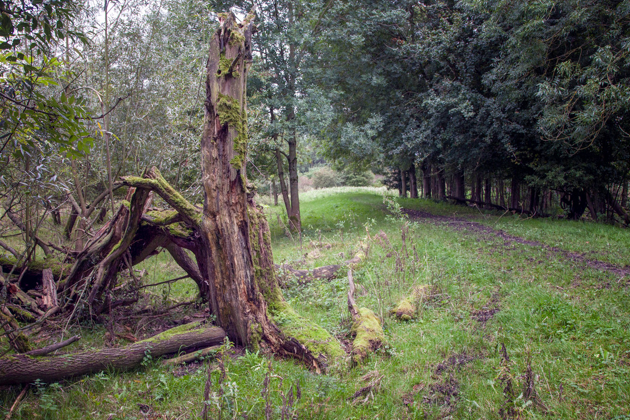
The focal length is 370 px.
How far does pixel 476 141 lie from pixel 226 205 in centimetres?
1366

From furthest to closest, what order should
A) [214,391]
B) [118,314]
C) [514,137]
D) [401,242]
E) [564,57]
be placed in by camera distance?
[514,137] > [564,57] > [401,242] > [118,314] > [214,391]

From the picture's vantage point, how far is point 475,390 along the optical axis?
146 inches

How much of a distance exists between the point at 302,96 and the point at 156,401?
13.3 m

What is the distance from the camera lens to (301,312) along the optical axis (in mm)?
5875

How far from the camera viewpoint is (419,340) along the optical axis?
484 cm

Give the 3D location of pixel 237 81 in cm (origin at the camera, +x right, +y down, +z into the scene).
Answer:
(-93, -155, 445)

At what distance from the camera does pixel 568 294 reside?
6209mm

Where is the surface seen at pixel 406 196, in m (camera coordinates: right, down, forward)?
(8.08, -1.19, 33.38)

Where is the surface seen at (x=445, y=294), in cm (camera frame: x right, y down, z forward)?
(221, 143, 645)

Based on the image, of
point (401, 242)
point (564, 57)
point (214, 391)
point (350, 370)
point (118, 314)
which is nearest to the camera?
point (214, 391)

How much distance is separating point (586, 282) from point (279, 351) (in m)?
5.69

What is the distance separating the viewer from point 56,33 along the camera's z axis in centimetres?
259

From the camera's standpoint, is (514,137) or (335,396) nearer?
(335,396)

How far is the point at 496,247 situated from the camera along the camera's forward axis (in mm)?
9837

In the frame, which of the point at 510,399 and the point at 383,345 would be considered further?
the point at 383,345

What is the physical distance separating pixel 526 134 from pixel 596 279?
911cm

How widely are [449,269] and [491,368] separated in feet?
12.4

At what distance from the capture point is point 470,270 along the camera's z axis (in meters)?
7.69

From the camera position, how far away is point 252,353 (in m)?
4.13

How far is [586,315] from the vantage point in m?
5.45

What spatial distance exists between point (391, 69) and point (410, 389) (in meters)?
14.4

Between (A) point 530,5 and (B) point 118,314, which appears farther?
(A) point 530,5
